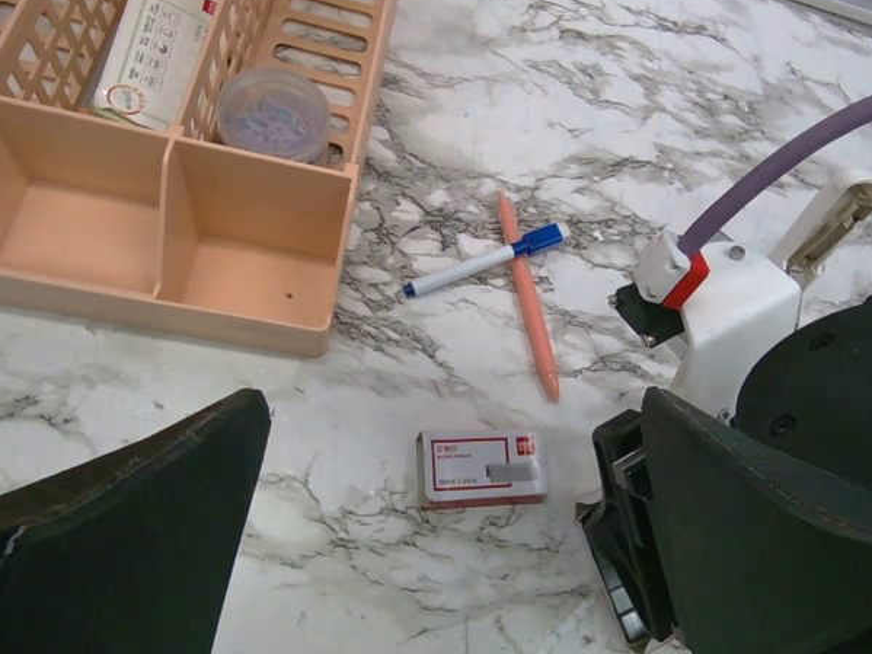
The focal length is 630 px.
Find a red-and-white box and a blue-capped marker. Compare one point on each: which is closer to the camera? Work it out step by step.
Red-and-white box: pixel (479, 468), depth ≈ 33.6 cm
Blue-capped marker: pixel (543, 236), depth ≈ 39.2 cm
Compare the depths: 33.6 < 39.2
Closer: red-and-white box
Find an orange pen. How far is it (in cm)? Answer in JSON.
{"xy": [526, 287], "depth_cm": 39.2}
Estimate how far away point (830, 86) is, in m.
0.564
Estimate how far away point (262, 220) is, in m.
0.338
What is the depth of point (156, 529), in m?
0.096
